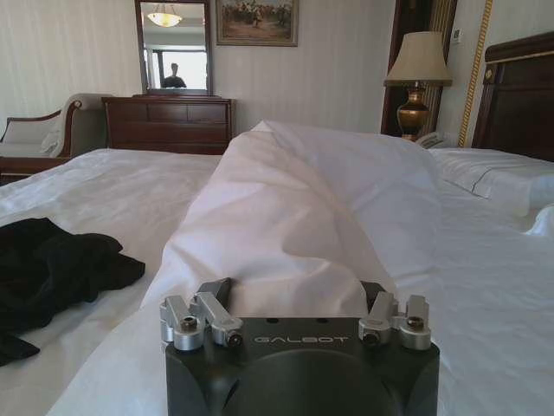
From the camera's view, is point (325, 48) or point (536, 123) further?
point (325, 48)

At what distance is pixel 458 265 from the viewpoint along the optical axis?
2.366ft

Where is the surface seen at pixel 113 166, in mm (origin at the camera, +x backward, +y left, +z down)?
(-1303, 612, -166)

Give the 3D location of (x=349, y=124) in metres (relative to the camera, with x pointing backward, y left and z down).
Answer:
(-3.578, -0.810, -0.903)

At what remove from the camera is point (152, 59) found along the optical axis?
3.310m

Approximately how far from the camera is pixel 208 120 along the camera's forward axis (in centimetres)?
308.5

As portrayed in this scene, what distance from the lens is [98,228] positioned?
2.484 ft

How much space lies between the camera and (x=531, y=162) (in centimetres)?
134.0

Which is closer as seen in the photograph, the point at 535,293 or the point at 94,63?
the point at 535,293

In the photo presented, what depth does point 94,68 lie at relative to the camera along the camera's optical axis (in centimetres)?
336.3

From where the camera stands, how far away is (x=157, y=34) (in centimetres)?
323.8

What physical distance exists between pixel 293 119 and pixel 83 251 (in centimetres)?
326.0

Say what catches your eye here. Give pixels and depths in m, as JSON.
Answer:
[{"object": "T-shirt", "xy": [52, 269], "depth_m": 0.472}]

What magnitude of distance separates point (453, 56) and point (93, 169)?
2.269 metres

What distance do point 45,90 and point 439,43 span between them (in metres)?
3.602

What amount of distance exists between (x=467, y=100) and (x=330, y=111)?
1.631 meters

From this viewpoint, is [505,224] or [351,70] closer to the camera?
[505,224]

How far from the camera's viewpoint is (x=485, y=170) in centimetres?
127.8
